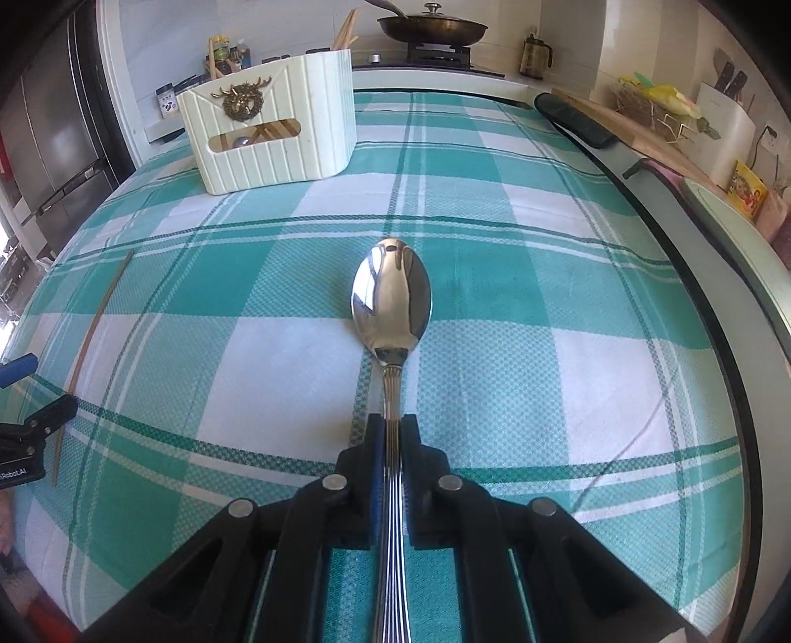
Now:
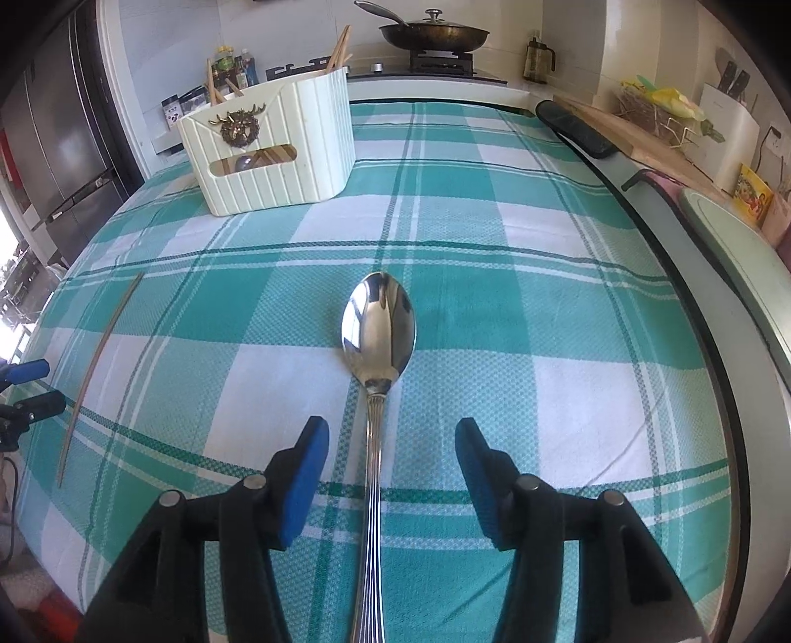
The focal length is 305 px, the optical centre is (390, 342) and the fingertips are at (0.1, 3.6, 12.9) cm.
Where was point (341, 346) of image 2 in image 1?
[351, 317]
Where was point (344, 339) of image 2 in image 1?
[355, 307]
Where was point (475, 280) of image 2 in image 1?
[488, 254]
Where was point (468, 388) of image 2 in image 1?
[490, 358]
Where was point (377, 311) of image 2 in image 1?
[392, 272]
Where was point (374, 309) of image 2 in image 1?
[389, 269]
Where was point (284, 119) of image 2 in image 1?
[289, 93]
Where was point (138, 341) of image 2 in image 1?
[128, 320]
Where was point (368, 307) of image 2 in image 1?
[383, 267]
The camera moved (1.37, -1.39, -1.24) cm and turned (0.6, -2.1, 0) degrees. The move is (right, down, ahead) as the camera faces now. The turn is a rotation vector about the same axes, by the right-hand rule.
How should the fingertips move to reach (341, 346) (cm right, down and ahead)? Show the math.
Same point in image 1: (351, 317)
Lens distortion: small
Corrected for the turn = (351, 317) rotated by (-0.6, 2.1, 0) degrees = (362, 320)
Shift in y = 320 - 346 = -26 px
Pixels from centre = 320 - 342 = -22 px
Depth = (focal length × move down - pixels from centre × move ahead) / shift = (305 × (-1.39) - (-22) × (-1.24)) / (-26) = (-423.95 - 27.28) / (-26) = -451.23 / (-26) = 17.4 cm
Right of the camera = (x - centre x) × depth / focal length = (341 - 390) × 17.4 / 305 = -2.8 cm
Down from the camera = (y - centre y) × depth / focal length = (346 - 342) × 17.4 / 305 = 0.2 cm
Offset = (right, down, depth) - fingertips = (-2.8, 0.2, 17.4) - (0.1, 3.6, 12.9) = (-2.9, -3.4, 4.5) cm
If I closed now, would that point be between the fingertips? no
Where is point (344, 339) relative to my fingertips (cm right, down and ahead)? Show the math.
Same point in image 1: (355, 307)
Lens distortion: small
Corrected for the turn = (355, 307) rotated by (-0.6, 2.1, 0) degrees = (366, 310)
Shift in y = 310 - 339 = -29 px
Pixels from centre = 310 - 342 = -32 px
Depth = (focal length × move down - pixels from centre × move ahead) / shift = (305 × (-1.39) - (-32) × (-1.24)) / (-29) = (-423.95 - 39.68) / (-29) = -463.63 / (-29) = 16.0 cm
Right of the camera = (x - centre x) × depth / focal length = (344 - 390) × 16.0 / 305 = -2.4 cm
Down from the camera = (y - centre y) × depth / focal length = (339 - 342) × 16.0 / 305 = -0.2 cm
Offset = (right, down, depth) - fingertips = (-2.4, -0.2, 16.0) - (0.1, 3.6, 12.9) = (-2.5, -3.8, 3.1) cm
If I closed now, would that point be between the fingertips? no
